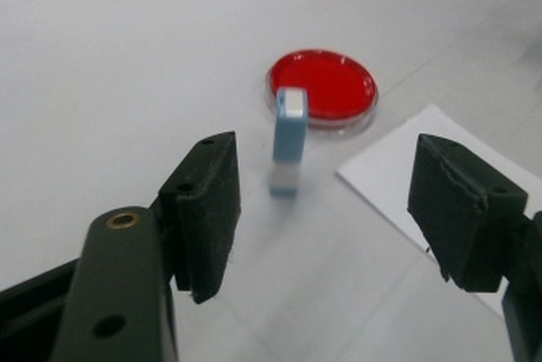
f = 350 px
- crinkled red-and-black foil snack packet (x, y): Not visible
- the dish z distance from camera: 24.8 centimetres
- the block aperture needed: 1.4 centimetres
